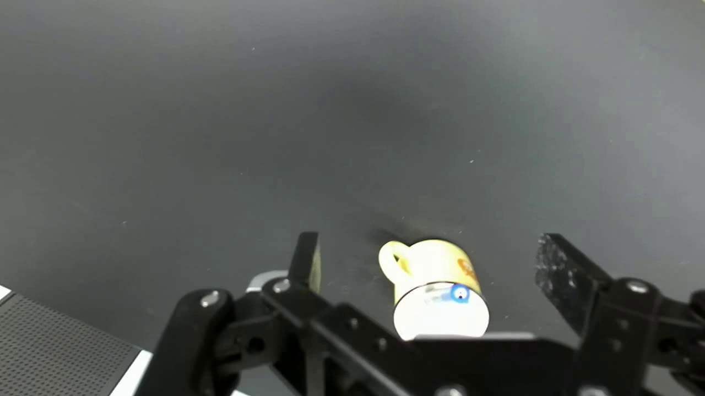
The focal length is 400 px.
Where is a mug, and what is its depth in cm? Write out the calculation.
Pixel: (433, 260)
Edges: (394, 291), (479, 286)
Apparent size = sqrt((479 - 394)**2 + (291 - 286)**2) = 85 px
True size ~ 9.0 cm
Depth = focal length * true size / apparent size = 400 * 9.0 / 85 = 42.4 cm
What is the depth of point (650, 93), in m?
0.371
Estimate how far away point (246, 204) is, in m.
0.463
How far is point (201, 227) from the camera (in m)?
0.483
